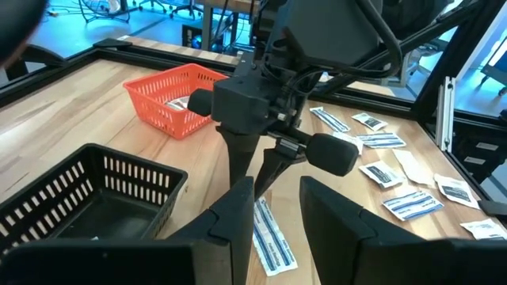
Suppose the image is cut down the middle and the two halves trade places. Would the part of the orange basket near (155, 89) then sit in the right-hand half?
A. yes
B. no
A.
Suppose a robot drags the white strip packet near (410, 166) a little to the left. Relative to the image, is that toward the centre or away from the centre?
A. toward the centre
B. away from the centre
A.
